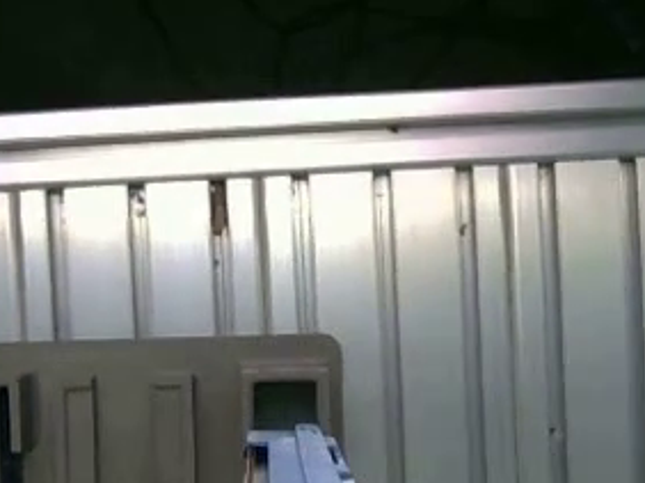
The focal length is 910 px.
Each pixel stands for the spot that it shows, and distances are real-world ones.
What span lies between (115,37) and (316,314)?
0.952 meters

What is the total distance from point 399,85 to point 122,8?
404 millimetres

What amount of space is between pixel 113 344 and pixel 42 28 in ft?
3.197

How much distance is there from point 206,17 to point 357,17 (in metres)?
0.212

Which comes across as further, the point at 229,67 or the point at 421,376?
the point at 229,67

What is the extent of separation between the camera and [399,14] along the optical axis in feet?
4.304

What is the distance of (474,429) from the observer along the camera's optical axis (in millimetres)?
444

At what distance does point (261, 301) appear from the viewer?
1.449ft

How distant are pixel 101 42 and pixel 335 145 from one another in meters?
0.928

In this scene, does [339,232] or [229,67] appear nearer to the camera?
[339,232]

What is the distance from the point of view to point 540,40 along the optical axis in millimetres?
1324

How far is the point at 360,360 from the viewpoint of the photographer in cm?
44.2

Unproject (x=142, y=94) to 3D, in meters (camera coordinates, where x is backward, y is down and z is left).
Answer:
(-1.290, -0.206, 0.255)

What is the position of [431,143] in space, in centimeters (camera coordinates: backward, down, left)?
(-45.1, -4.7, -5.2)

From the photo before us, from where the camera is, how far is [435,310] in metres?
0.446

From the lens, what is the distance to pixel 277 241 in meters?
0.443

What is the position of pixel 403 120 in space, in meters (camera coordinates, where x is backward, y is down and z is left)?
(-0.450, -0.058, -0.038)

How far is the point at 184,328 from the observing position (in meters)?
0.436

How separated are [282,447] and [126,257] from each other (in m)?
0.237

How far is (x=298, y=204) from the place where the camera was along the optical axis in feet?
1.476

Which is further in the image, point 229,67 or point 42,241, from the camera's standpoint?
point 229,67
